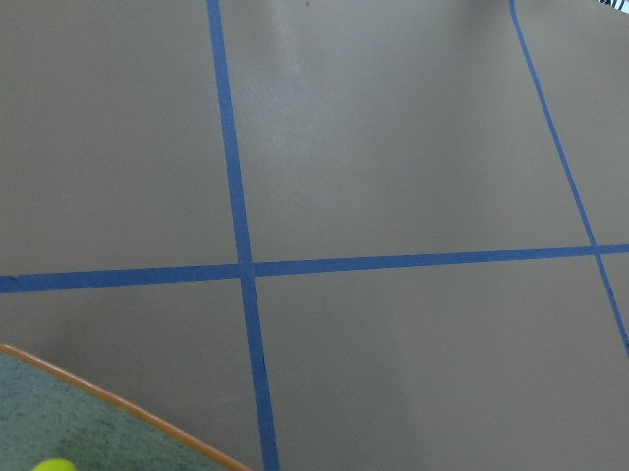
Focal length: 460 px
Measured from the camera, the spot at (x=614, y=239) is 524 mm away.
Going straight from the spot at (x=448, y=159) to the spot at (x=614, y=239) covers 245 mm.
Along the camera's viewing axis, the spot at (x=95, y=361) is 258 mm out.
The straight-line distance between the spot at (x=303, y=435) and the spot at (x=130, y=208) is 185 mm.
Seen from the camera, the spot at (x=157, y=40) lies at a depth of 339 mm.
By my estimate, the spot at (x=354, y=437) is 313 mm from the camera.
